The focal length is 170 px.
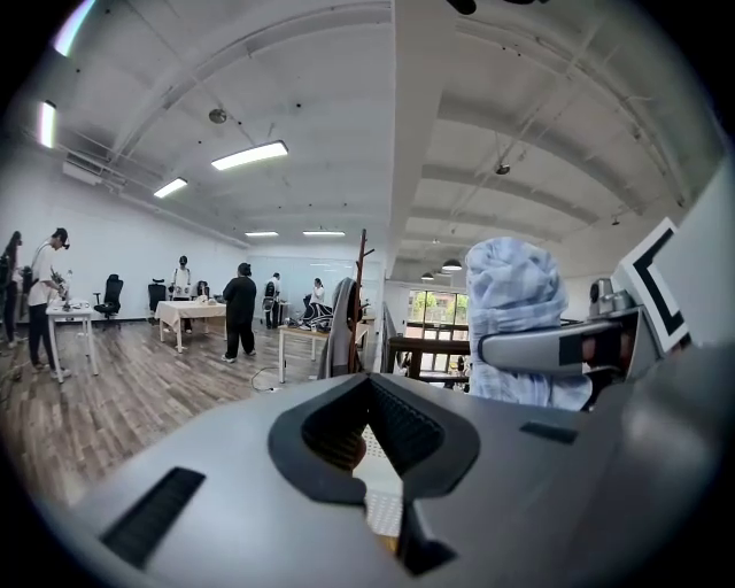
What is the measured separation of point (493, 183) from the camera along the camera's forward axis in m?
2.740

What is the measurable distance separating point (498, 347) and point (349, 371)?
1182 mm

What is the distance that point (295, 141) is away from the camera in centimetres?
224.0

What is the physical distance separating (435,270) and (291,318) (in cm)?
576.2

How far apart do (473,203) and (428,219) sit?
1.265m

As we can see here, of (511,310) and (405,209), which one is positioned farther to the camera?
(405,209)

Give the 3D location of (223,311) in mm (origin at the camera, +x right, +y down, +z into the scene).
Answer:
(-3117, 429, 3125)

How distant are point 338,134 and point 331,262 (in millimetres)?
3944

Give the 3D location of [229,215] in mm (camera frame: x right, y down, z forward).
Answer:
(-4658, -2604, 4669)

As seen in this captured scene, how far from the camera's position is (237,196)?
3812 millimetres

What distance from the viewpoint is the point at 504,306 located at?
11.2cm

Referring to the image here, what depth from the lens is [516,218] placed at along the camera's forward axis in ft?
12.329

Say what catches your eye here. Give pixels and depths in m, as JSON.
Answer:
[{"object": "blue checked cloth", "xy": [511, 301], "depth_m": 0.108}]

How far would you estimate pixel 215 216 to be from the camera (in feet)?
13.731

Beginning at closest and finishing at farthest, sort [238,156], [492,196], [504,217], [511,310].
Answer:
[511,310], [238,156], [492,196], [504,217]

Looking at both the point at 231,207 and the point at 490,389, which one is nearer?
the point at 490,389

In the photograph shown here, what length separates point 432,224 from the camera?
4690 millimetres

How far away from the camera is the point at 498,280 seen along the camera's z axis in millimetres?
114
